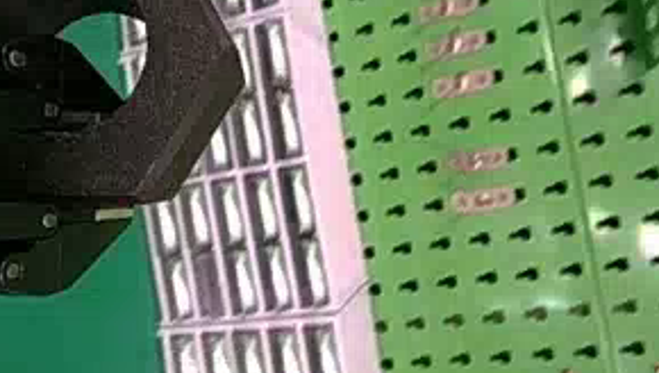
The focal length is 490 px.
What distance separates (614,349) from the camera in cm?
58.2

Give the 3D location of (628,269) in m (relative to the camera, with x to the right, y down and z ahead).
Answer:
(0.350, 0.097, 0.574)

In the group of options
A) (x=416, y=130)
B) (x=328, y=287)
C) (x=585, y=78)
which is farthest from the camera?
(x=416, y=130)

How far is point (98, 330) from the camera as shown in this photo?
1.647 ft

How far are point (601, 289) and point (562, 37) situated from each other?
0.31m

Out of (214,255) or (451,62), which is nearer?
(214,255)

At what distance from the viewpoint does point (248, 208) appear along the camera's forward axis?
54.8cm

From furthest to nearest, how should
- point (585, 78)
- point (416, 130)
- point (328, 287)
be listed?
point (416, 130) > point (585, 78) > point (328, 287)

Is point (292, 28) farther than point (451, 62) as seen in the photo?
No

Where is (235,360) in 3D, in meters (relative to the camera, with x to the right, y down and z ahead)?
(-0.105, 0.193, 0.553)

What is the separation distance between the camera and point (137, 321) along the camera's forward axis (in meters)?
0.56

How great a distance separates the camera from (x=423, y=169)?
656 mm

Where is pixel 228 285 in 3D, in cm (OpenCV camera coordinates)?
(-11.4, 11.1, 55.9)

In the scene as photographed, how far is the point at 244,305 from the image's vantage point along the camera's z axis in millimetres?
554

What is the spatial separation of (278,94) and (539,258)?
0.37 m

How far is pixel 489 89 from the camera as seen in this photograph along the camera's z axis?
612 millimetres

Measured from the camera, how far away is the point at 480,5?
0.61 metres

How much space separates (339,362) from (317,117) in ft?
0.89

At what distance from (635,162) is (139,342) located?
0.60 metres

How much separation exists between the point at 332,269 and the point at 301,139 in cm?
14.3

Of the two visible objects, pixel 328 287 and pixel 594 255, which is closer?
pixel 328 287

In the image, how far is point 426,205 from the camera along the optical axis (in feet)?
2.11

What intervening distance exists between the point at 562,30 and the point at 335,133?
0.999 ft
